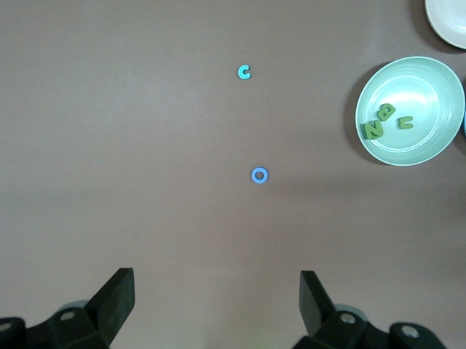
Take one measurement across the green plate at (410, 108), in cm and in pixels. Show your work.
True span ≈ 19.6 cm
Edge pixels: (410, 57), (410, 164)
Span in pixels = 164 - 57 = 107 px
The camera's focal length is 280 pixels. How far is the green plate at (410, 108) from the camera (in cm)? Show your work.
Distance = focal length × true span / span in pixels = 280 × 19.6 / 107 = 51.3 cm
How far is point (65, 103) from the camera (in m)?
0.558
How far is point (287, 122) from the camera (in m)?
0.553
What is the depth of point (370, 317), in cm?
64.2
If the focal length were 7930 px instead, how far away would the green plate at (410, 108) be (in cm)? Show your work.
Distance = focal length × true span / span in pixels = 7930 × 19.6 / 107 = 1452.6 cm
